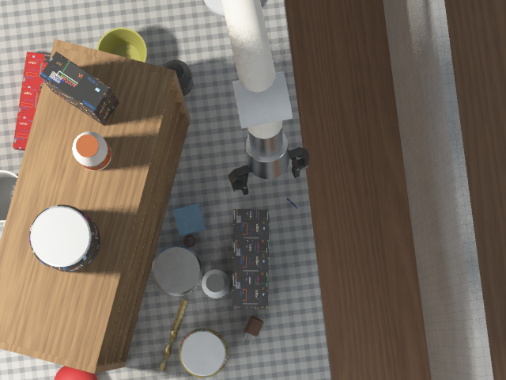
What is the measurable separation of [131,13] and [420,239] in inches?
38.56

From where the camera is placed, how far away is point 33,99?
12.052 ft

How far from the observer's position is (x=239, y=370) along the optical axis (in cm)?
367.8

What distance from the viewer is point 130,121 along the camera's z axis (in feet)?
9.91

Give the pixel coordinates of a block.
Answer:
(189, 219)

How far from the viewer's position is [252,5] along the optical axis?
10.759 feet

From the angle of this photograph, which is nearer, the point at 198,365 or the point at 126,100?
the point at 126,100

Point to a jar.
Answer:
(203, 352)

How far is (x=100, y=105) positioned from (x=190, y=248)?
83.3 centimetres

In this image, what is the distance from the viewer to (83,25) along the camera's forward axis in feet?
12.20

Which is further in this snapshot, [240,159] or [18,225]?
[240,159]

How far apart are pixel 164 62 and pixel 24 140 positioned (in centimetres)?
27.1

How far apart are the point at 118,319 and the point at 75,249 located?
0.48 m

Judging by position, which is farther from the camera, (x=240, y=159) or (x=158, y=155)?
(x=240, y=159)

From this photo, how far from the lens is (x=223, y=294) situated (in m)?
3.58

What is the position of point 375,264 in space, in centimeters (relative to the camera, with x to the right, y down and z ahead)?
(25.7, 15.5, 460.5)

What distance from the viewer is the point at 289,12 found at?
464.2cm

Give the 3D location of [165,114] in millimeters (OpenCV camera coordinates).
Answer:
(-127, -110, 3190)

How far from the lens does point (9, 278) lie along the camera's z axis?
3006mm
